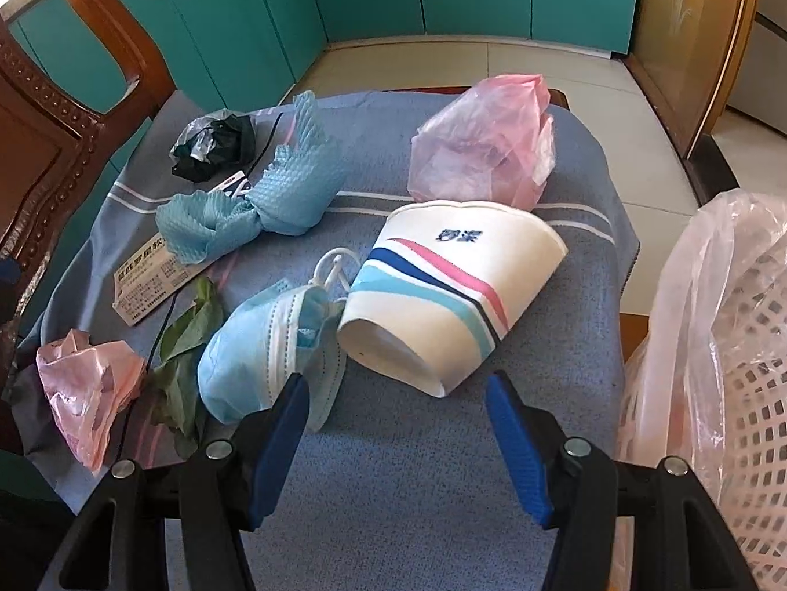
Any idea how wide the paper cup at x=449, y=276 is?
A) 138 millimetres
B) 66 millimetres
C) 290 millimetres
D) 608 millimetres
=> B
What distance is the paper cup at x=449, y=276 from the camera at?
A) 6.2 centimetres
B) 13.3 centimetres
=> B
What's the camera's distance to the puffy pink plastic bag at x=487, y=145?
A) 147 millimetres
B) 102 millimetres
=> A
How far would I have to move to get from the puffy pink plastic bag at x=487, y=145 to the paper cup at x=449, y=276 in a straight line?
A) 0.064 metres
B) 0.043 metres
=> A
